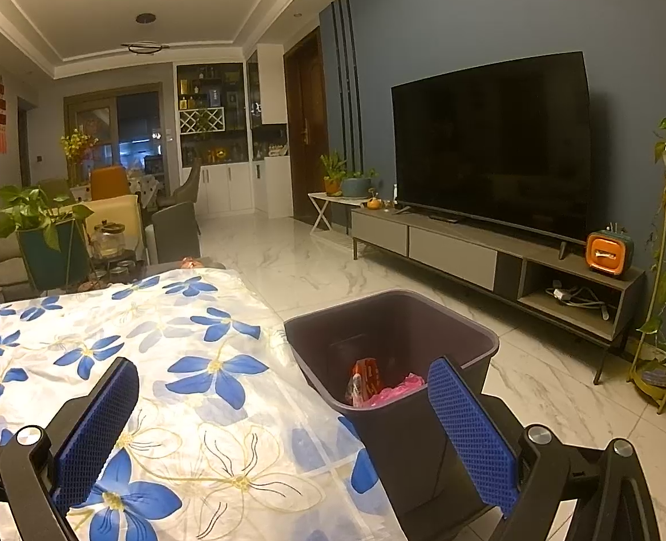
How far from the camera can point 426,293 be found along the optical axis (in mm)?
1990

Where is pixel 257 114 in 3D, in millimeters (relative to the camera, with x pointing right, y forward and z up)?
(-1021, 4563, 2211)

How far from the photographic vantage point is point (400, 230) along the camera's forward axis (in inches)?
82.65

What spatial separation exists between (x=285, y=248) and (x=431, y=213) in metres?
1.38

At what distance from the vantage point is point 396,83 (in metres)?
2.40

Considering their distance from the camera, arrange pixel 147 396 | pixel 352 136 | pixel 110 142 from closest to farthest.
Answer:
1. pixel 147 396
2. pixel 352 136
3. pixel 110 142

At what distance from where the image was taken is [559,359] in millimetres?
1217

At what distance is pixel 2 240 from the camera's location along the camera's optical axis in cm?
148.4

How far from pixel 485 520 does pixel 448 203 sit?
1756 mm

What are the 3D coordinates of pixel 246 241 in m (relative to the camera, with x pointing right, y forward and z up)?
(-0.849, 3.393, 0.284)

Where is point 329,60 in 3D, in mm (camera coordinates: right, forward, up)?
(30, 3163, 2136)

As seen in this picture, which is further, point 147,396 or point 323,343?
point 323,343

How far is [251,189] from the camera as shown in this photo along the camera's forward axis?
16.580 feet

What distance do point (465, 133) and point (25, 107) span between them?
17.531 feet

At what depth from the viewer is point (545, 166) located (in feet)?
4.48

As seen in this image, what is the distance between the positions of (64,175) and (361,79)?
14.119 ft

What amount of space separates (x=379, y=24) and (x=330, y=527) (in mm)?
3069

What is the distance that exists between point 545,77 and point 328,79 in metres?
2.54

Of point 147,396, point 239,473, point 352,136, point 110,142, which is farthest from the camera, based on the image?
point 110,142

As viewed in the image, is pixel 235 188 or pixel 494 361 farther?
pixel 235 188

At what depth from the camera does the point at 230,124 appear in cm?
477.5

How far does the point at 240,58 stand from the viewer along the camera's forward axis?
14.676 ft

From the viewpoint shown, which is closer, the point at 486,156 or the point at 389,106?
the point at 486,156
